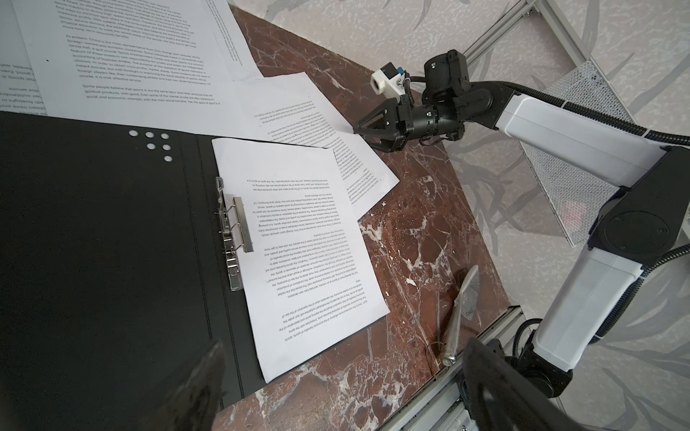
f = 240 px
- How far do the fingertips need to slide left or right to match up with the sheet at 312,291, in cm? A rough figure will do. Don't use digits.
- left by four centimetres
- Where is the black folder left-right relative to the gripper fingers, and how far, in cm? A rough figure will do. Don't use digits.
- left by twenty-one centimetres
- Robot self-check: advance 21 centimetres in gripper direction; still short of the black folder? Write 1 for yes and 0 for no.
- 0
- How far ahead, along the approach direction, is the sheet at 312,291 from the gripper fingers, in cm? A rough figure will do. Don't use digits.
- twenty centimetres
